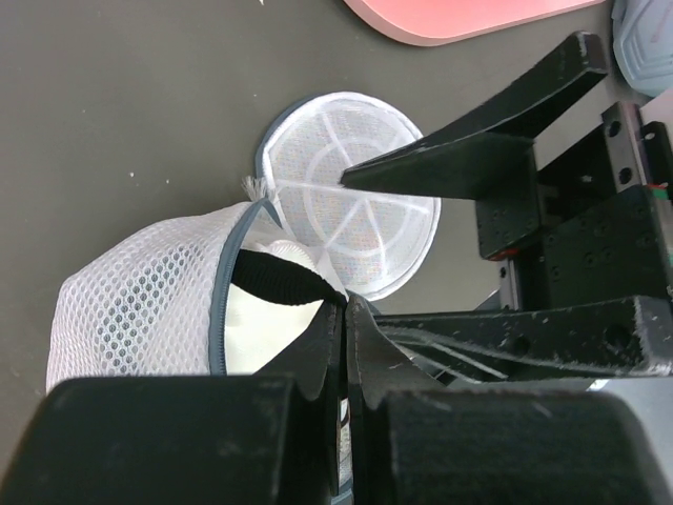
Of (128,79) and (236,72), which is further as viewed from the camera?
(236,72)

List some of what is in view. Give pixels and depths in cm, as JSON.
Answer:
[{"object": "laundry bag", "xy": [137, 305], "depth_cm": 17.0}]

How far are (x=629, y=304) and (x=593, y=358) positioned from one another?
0.019 m

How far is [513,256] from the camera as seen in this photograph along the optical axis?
0.670 ft

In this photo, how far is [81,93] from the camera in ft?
0.802

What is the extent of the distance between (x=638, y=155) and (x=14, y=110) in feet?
1.006

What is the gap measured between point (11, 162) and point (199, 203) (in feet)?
0.340

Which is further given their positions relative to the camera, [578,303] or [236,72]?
[236,72]

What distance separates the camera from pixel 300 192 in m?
0.292

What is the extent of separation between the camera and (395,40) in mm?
337

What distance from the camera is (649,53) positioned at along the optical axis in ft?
1.371

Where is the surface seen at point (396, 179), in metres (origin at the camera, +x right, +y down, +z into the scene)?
(0.028, -0.037, 0.208)

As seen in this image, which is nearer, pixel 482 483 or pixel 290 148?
pixel 482 483

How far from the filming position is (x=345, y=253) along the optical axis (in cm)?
30.2

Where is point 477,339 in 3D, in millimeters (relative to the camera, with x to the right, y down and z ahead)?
(50, 32, 151)

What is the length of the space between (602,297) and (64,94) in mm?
295

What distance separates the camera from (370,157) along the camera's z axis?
0.312 m

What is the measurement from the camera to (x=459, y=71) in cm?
36.4
